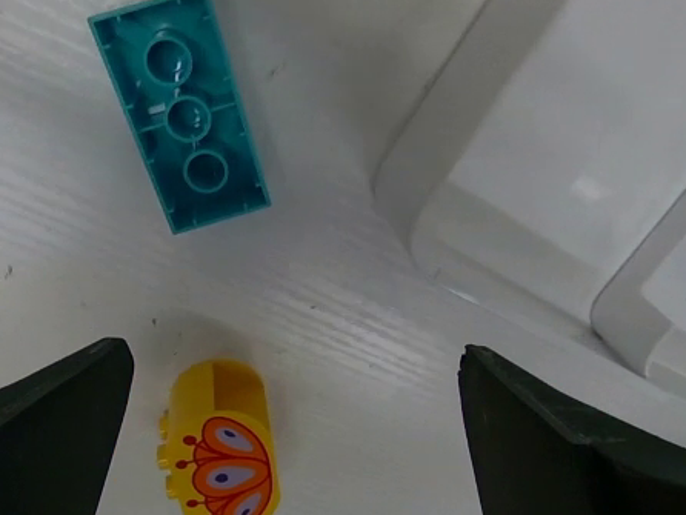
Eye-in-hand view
Depth estimate for point [602, 352], please. Give it in cm.
=> 25.2
How far off is the cyan brick at [179, 108] from whoever took this picture? Give it in cm.
=> 17.0
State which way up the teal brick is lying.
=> The teal brick is upside down, with its hollow underside facing up.
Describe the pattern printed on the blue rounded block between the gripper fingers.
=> The rounded block is yellow, not blue, and it has an orange and red butterfly-like pattern on it.
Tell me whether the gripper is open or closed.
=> The gripper is open, with its two black fingers held wide apart.
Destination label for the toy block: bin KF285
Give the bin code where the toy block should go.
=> The toy block should go in bin KF285.
Between point [634, 102] and point [434, 505], which is at greater depth?
=> point [434, 505]
